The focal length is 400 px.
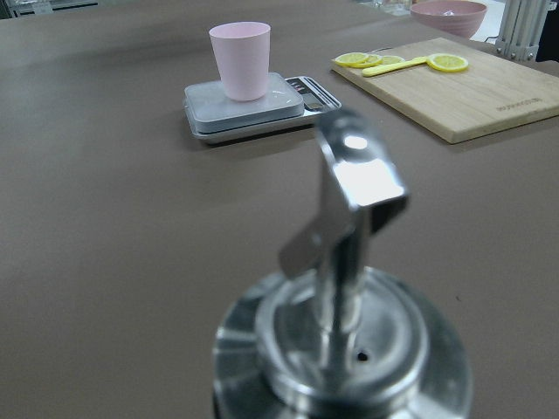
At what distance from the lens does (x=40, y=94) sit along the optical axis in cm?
73.4

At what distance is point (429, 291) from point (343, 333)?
0.556 feet

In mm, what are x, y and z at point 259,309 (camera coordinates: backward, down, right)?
(-180, 45, -9)

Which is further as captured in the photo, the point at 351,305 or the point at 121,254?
the point at 121,254

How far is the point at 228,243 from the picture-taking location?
36.7cm

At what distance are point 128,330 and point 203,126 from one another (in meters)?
0.28

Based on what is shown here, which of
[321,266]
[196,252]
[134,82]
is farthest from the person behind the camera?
[134,82]

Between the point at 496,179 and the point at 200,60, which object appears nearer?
the point at 496,179

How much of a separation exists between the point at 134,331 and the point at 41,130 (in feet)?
1.47

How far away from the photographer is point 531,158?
444mm

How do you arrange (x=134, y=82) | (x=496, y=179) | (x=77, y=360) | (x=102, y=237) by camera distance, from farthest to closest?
(x=134, y=82), (x=496, y=179), (x=102, y=237), (x=77, y=360)

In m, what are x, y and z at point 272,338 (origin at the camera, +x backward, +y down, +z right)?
(-0.165, 0.053, -0.003)

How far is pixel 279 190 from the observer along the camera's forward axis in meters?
0.43

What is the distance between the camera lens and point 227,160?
490mm

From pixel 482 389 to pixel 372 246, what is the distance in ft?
0.45

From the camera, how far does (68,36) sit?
1113 millimetres

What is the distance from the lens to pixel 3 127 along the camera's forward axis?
0.62m

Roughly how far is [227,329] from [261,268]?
5.95 inches

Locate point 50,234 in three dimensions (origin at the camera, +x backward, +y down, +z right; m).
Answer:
(-0.397, 0.026, -0.227)

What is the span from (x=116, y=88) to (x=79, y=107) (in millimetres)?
88

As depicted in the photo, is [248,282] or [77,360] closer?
[77,360]

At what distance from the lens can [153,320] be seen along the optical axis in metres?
0.30

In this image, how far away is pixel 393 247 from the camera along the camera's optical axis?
34.7 centimetres
